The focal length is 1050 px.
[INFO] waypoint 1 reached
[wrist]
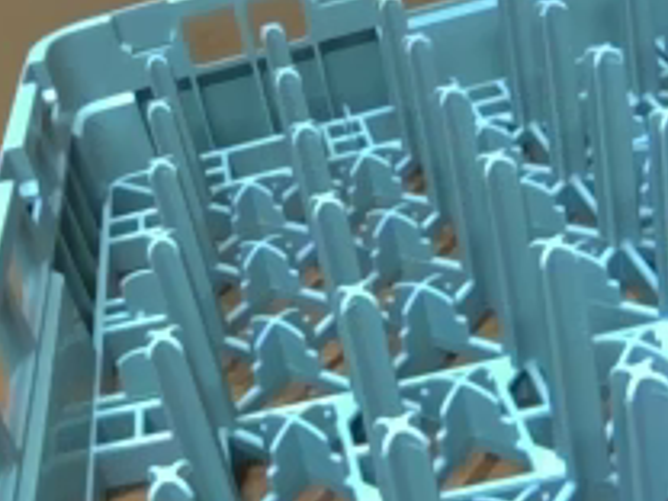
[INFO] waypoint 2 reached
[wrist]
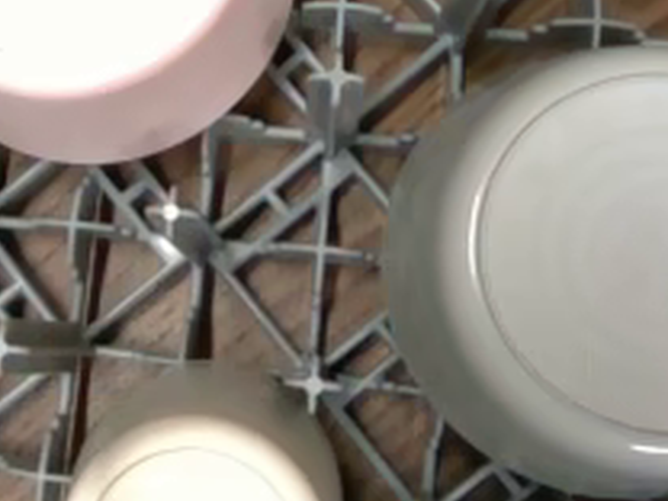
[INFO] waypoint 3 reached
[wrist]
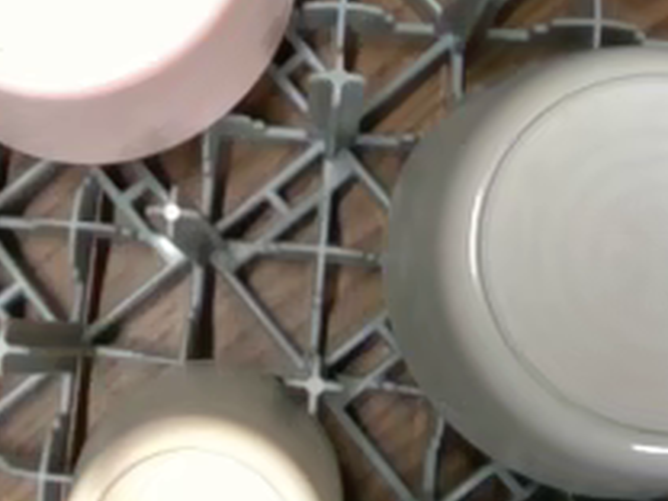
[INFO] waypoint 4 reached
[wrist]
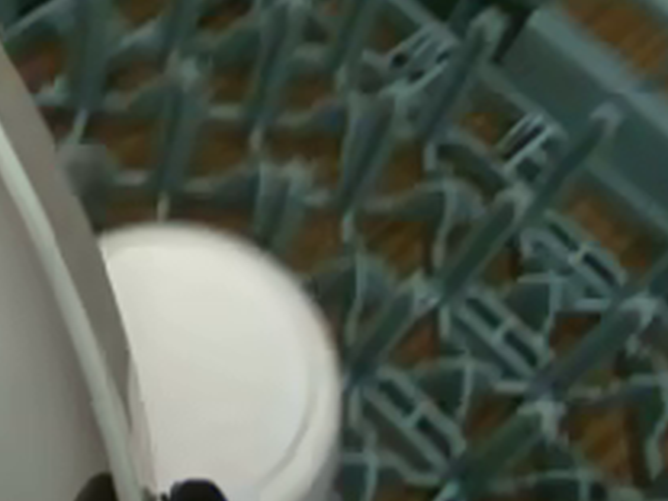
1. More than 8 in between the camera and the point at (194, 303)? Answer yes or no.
Yes.
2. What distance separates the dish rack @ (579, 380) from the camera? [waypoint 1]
12.2 in.
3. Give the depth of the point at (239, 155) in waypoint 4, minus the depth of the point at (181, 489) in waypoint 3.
8.4 in.
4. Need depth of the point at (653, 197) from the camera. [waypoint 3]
9.8 in.
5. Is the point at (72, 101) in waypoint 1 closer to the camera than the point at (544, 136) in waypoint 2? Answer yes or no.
No.
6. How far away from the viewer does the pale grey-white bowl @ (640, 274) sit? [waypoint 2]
9.7 in.
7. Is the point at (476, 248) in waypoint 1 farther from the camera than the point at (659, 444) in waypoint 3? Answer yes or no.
Yes.
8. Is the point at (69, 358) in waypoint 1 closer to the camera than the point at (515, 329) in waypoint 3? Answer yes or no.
No.
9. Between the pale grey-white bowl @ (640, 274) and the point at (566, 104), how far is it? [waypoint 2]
1.6 in.
